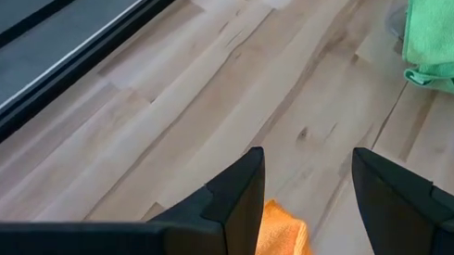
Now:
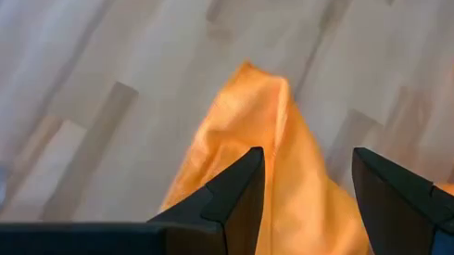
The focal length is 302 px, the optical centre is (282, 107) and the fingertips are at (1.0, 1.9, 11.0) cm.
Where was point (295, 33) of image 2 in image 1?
[317, 179]
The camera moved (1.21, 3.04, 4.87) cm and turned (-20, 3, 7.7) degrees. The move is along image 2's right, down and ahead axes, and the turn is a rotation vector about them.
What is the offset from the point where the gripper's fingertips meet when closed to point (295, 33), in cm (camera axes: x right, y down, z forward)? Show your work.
Match in image 1: (317, 179)
Lens distortion: small
With the camera's turn undone = (317, 179) rotated by (20, -3, -7.7) degrees = (303, 68)
Disparity in y = 68 − 33 = 35 px
Pixels from centre = 68 − 107 = -39 px
Depth = (focal length × move down − pixels from centre × move ahead) / disparity = (302 × 3.04 − (-39) × 4.87) / 35 = (918.08 − (-189.93)) / 35 = 1108.01 / 35 = 31.7 cm
Right of the camera = (x − centre x) × depth / focal length = (295 − 282) × 31.7 / 302 = 1.4 cm
Down from the camera = (y − centre y) × depth / focal length = (33 − 107) × 31.7 / 302 = -7.8 cm
Offset = (right, down, depth) − fingertips = (1.4, -7.8, 31.7) − (1.0, 1.9, 11.0) = (0.4, -9.7, 20.7) cm
Would the fingertips close on that exact spot? no
